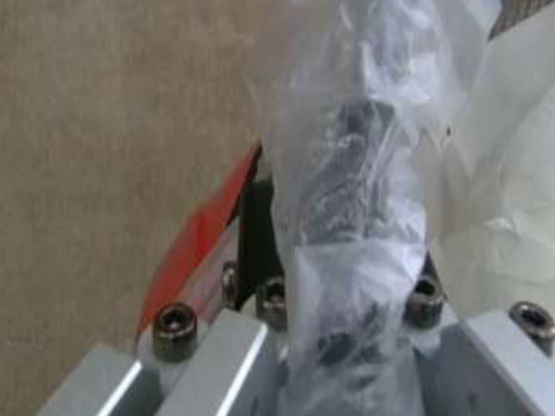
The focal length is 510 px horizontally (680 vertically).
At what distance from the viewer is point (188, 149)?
0.59 meters

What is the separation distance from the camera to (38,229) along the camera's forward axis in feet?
1.56

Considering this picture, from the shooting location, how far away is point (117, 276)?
498mm

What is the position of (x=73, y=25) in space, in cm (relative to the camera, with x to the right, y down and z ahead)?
(-23.8, -16.0, 58.1)

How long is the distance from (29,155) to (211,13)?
0.29 metres

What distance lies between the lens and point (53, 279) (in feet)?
1.53

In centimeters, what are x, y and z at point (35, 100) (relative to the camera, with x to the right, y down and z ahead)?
(-25.5, -8.5, 52.7)

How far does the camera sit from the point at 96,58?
1.896ft

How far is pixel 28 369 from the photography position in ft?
1.42

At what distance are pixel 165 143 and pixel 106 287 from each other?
0.482ft

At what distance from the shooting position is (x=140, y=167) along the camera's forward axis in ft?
1.81

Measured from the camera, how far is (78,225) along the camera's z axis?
19.49 inches

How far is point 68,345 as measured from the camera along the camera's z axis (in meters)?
0.45

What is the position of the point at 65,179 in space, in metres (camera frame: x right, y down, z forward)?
(-0.213, -0.021, 0.506)

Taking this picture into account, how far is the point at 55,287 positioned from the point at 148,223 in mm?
105

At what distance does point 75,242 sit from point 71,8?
0.23m

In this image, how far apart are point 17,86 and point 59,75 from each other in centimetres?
4.5

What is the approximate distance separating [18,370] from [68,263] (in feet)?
0.27
